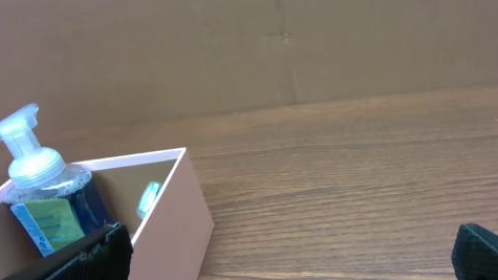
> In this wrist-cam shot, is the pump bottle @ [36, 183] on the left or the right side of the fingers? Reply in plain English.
In the photo, the pump bottle @ [36, 183] is found to the left of the gripper.
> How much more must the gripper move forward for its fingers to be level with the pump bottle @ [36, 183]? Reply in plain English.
The forward offset of the pump bottle @ [36, 183] from the gripper's fingertips along the approach axis is 0.183 metres.
